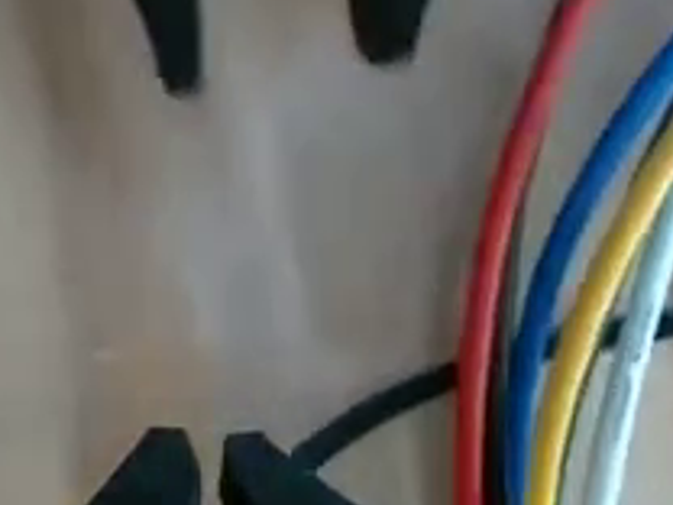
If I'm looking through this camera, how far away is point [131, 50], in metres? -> About 0.176 metres.
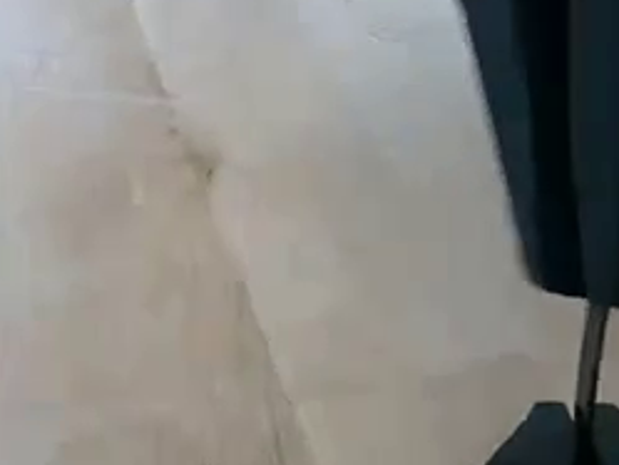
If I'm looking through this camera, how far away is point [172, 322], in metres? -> About 0.132 metres.
